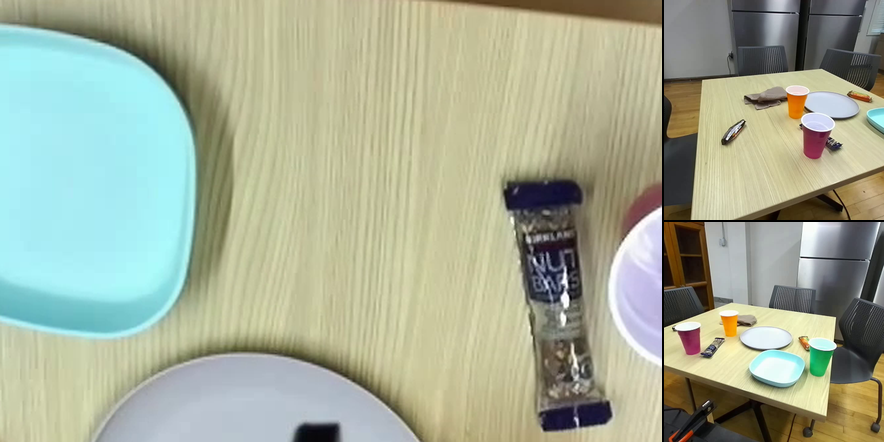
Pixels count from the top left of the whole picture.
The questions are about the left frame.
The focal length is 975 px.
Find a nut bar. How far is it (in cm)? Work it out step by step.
Location: (557, 305)
Endpoints: (541, 179), (576, 429)
Apparent span = √((576 - 541)² + (429 - 179)²) = 252 px
True span ≈ 16.0 cm
Depth = focal length × true span / apparent span = 975 × 16.0 / 252 = 61.9 cm
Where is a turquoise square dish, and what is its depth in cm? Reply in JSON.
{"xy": [47, 180], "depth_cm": 62.2}
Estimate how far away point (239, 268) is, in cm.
63.0
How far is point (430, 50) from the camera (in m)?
0.574
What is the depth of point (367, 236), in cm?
61.3
